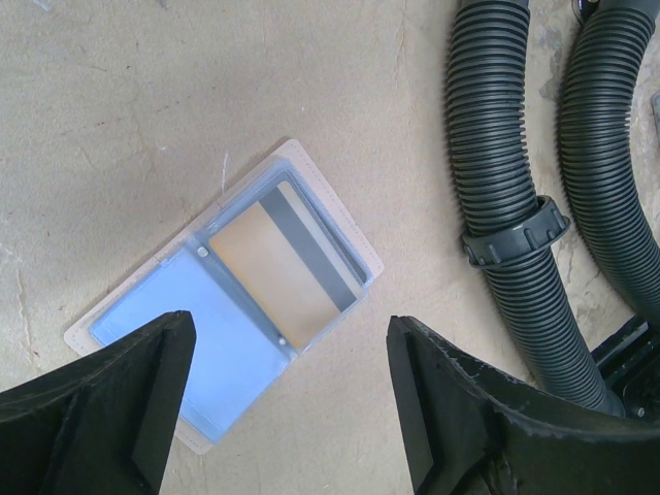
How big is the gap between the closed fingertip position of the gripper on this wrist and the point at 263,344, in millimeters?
122

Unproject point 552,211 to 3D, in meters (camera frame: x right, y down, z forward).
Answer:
(0.143, -0.023, 0.292)

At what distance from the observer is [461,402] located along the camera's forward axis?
8.1 centimetres

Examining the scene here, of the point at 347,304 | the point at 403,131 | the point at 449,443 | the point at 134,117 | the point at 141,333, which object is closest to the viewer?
the point at 449,443

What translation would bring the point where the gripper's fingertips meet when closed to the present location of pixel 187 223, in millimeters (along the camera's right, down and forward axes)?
(-64, -38, 89)

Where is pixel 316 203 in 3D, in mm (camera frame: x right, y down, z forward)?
(-9, -26, 263)

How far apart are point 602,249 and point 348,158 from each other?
0.833 ft

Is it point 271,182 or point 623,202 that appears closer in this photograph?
point 271,182

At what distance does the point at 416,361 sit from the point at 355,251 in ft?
0.561

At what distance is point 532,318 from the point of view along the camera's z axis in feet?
1.070

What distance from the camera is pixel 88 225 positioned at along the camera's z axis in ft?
0.699

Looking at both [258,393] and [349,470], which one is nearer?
[258,393]

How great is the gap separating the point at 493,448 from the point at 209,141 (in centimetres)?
21.1

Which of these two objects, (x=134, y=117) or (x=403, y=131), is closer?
(x=134, y=117)

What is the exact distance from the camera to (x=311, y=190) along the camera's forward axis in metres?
0.262

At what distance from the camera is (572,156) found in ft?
1.184

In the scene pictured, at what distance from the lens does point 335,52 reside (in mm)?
268

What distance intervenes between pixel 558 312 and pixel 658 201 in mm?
241

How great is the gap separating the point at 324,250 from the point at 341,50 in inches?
4.80

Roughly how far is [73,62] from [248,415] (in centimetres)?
21.1

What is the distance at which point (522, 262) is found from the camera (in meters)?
0.303

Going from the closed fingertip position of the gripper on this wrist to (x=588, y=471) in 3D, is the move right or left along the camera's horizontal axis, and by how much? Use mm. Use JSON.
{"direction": "right", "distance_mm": 41}

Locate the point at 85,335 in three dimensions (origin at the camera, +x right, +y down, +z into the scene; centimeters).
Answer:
(-12.3, 4.4, 21.7)

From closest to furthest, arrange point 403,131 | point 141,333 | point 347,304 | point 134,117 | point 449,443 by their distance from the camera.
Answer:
point 449,443 → point 141,333 → point 134,117 → point 347,304 → point 403,131

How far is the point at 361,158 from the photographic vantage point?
28.5 centimetres

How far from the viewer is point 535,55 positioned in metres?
0.353

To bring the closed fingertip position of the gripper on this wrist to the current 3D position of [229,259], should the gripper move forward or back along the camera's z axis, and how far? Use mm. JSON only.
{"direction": "forward", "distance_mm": 92}
